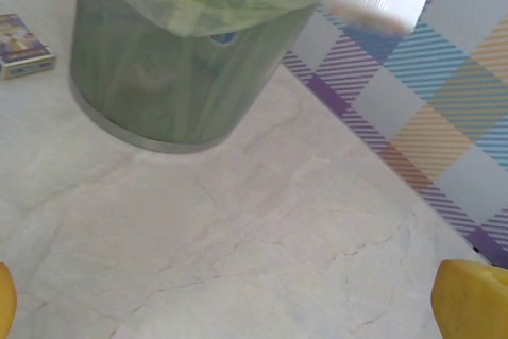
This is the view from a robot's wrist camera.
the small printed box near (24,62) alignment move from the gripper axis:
left: 20.6 centimeters, then down: 5.8 centimeters
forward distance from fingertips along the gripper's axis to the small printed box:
35.9 centimeters
